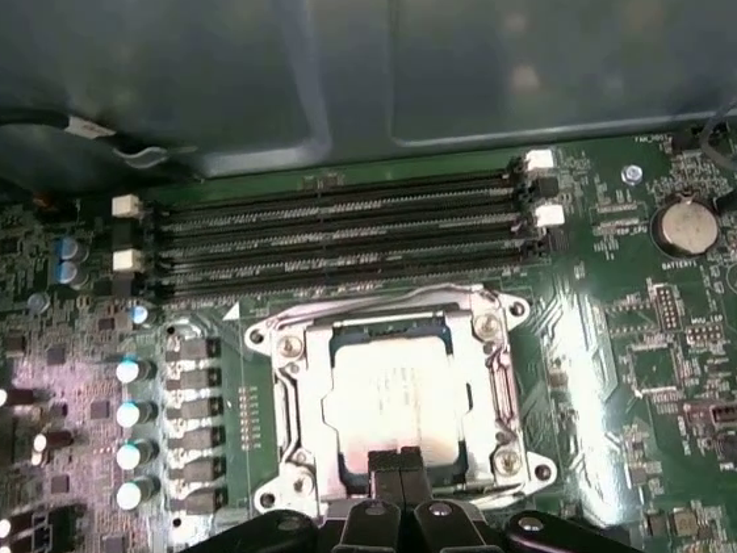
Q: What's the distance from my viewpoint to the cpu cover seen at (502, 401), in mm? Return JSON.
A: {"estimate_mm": 177}
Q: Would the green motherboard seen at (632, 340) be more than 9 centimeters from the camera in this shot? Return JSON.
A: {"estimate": true}
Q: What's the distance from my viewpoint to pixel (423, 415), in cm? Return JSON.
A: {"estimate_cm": 17.5}
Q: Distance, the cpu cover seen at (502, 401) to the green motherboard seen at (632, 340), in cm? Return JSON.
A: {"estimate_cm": 5.3}
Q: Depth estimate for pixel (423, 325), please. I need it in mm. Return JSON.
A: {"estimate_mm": 184}
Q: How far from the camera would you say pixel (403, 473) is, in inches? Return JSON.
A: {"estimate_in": 5.8}
